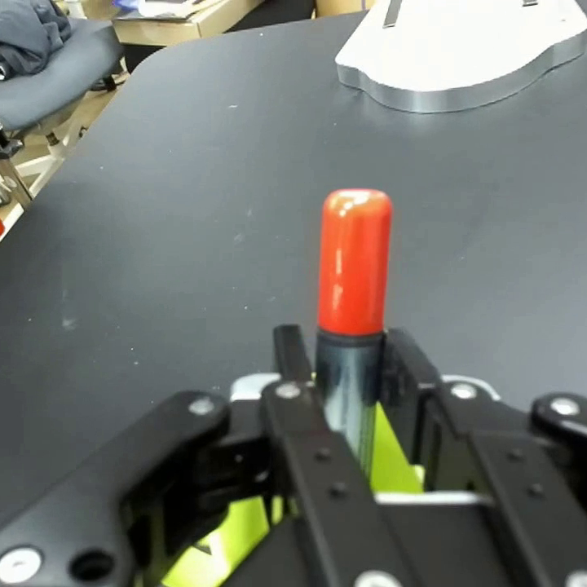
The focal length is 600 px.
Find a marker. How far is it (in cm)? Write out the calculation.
Position in the image: (357, 209)
Edge pixels: (318, 327), (383, 332)
Apparent size = √((383 − 318)² + (332 − 327)²) = 65 px
Real size ≈ 1.7 cm
Distance from the camera = focal length × real size / apparent size = 600 × 1.7 / 65 = 15.7 cm
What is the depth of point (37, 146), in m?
2.068
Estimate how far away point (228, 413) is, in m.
0.120
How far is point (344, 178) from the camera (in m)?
0.422
